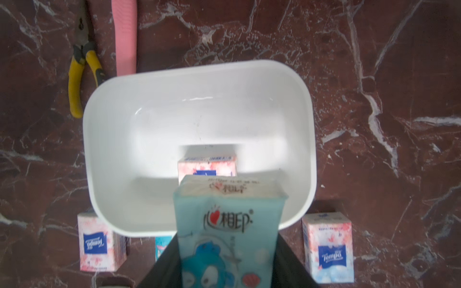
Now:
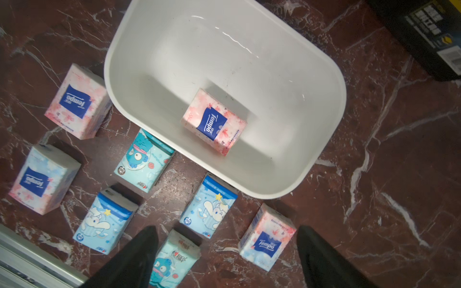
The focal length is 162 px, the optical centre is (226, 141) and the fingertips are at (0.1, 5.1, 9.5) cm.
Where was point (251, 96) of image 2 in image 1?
[225, 131]
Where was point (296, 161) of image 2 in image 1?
[300, 160]
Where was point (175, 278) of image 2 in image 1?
out of view
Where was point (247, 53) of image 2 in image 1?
[199, 101]
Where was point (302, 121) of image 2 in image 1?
[283, 117]
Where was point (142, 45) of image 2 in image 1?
[115, 163]
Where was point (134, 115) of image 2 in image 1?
[138, 229]
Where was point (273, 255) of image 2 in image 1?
[347, 263]
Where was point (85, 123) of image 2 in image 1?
[112, 255]
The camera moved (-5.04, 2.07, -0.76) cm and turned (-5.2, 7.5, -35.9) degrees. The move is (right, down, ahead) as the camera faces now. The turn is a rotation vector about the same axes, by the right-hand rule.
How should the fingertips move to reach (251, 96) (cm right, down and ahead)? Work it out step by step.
Match in image 1: (225, 131)
Lens distortion: small
With the camera's turn undone = (225, 131) rotated by (5.2, -7.5, 35.9) degrees = (216, 112)
Disparity in x = 216 - 251 = -35 px
Pixels from centre = 216 - 226 = -10 px
Depth = (focal length * move right - pixels from centre * move ahead) / disparity = (162 * (-5.04) - (-10) * (-0.76)) / (-35) = (-816.48 - 7.6) / (-35) = -824.08 / (-35) = 23.5 cm
Right of the camera: about 3.6 cm
Down from the camera: about -6.1 cm
Offset = (right, down, depth) - fingertips = (3.6, -6.1, 23.5) - (0.1, 5.1, 9.5) = (3.5, -11.2, 14.0) cm
Between the fingers? no
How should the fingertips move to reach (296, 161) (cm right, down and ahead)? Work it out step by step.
Match in image 1: (300, 160)
Lens distortion: small
With the camera's turn undone = (300, 160) rotated by (5.2, -7.5, 35.9) degrees = (257, 177)
Disparity in x = 257 - 296 = -39 px
Pixels from centre = 257 - 226 = 31 px
Depth = (focal length * move right - pixels from centre * move ahead) / disparity = (162 * (-5.04) - 31 * (-0.76)) / (-39) = (-816.48 - (-23.56)) / (-39) = -792.92 / (-39) = 20.3 cm
Right of the camera: about 8.7 cm
Down from the camera: about 2.3 cm
Offset = (right, down, depth) - fingertips = (8.7, 2.3, 20.3) - (0.1, 5.1, 9.5) = (8.6, -2.8, 10.8) cm
Between the fingers? no
